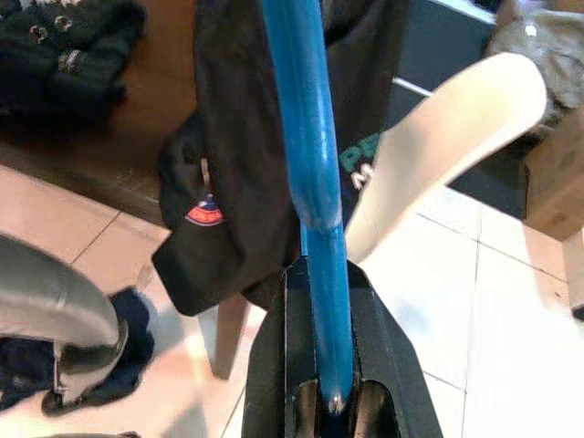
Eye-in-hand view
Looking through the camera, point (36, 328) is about 0.43 m away.
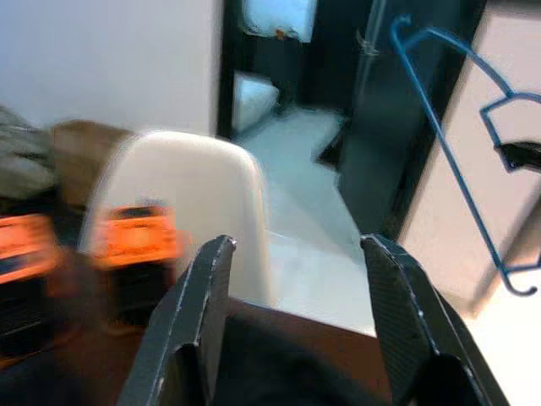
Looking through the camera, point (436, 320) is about 0.07 m away.
